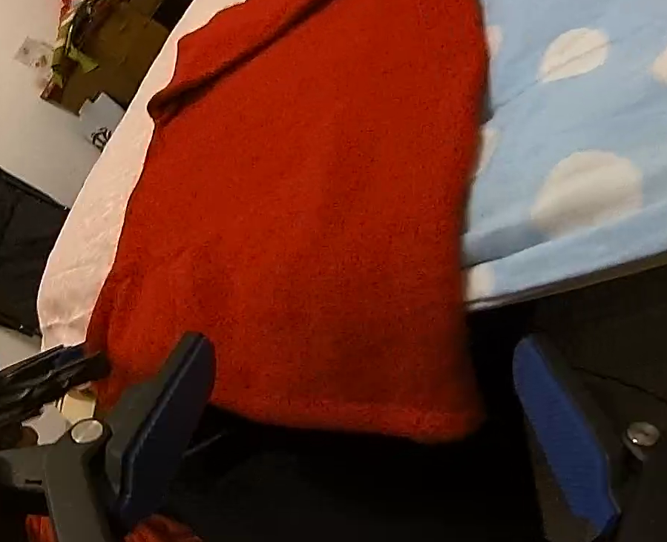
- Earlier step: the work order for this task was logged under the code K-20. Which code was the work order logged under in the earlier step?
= K-20
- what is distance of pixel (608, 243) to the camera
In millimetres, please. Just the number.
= 97
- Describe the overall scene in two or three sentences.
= A red cloth, possibly a garment, is spread out with its lower edge hanging over a dark area. Beside it is light blue fabric with white spots, and pale fabric lies on the other side. Dark gripper jaws with blue pads reach in from the bottom, and assorted items are visible in the upper left background.
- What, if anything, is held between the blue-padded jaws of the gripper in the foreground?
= The open jaws do not appear to be gripping anything.
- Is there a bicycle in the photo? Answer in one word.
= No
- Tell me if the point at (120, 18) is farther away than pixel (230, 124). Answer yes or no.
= Yes.
